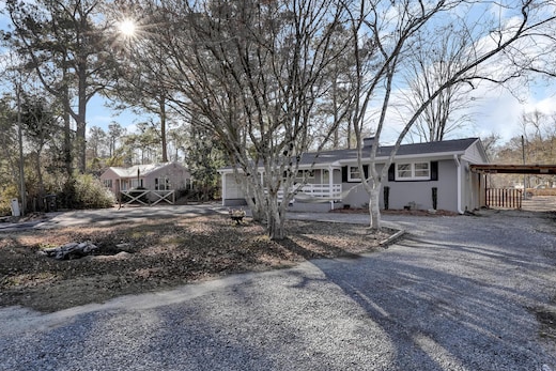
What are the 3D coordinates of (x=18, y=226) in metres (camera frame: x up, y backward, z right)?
(-1.30, -10.19, -8.30)

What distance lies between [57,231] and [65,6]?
15859 mm

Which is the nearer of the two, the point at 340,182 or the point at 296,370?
the point at 296,370

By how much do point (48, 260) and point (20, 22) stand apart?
18535 millimetres

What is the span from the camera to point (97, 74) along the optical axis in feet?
59.3

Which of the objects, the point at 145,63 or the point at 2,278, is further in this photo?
the point at 145,63

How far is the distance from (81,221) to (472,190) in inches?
656

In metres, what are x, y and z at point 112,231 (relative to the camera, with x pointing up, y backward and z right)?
(-1.31, -9.16, -4.70)

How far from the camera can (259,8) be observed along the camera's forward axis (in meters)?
6.88

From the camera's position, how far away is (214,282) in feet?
15.7

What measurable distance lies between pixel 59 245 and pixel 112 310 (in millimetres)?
4820

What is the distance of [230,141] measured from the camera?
827 cm

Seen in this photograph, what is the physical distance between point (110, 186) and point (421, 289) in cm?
2836

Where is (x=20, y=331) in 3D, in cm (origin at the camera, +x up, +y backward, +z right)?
(-137, -296, -240)

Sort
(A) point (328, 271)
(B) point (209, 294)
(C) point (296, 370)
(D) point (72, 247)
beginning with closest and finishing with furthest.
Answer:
1. (C) point (296, 370)
2. (B) point (209, 294)
3. (A) point (328, 271)
4. (D) point (72, 247)

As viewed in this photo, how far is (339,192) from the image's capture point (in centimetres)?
1707

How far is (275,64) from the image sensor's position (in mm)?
8124

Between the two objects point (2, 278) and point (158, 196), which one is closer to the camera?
point (2, 278)

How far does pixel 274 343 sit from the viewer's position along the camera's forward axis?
2868mm

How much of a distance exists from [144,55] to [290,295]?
6893mm

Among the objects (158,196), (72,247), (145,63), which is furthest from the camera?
(158,196)

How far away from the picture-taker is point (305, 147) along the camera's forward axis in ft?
29.3

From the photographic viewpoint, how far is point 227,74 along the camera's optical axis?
7.68m
